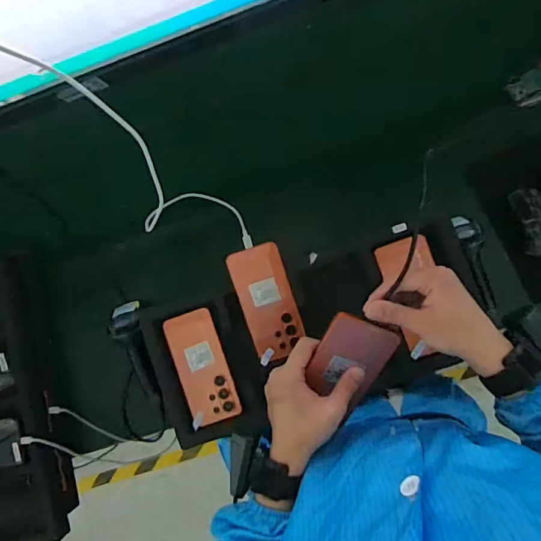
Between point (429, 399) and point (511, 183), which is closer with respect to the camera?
point (429, 399)

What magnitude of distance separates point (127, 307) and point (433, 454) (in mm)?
549

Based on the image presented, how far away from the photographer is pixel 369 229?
0.65 meters

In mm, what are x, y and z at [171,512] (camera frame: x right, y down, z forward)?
(-318, 774, 1420)

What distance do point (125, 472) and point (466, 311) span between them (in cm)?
146.6

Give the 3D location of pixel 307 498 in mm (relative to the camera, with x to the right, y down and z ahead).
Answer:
(35, 215, 420)

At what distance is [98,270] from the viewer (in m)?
0.81

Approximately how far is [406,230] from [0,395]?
73.2 cm

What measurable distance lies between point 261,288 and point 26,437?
0.48 m

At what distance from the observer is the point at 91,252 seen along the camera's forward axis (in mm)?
806

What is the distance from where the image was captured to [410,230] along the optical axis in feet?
2.13

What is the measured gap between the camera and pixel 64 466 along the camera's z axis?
77.1 cm

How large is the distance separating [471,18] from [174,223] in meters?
0.57

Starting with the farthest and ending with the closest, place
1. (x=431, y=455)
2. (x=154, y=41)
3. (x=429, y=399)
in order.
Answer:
(x=429, y=399) → (x=431, y=455) → (x=154, y=41)

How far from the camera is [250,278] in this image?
655mm

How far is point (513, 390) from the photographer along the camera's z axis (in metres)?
0.41

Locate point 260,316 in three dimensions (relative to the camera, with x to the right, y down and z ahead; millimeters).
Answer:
(-15, 69, 663)

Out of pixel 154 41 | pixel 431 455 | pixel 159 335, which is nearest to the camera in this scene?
pixel 154 41

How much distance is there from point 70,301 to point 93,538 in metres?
1.09

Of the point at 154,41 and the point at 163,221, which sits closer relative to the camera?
the point at 154,41

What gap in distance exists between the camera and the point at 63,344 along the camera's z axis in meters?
0.80

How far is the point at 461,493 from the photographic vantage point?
34.2 cm

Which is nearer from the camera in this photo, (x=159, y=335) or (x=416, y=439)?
(x=416, y=439)
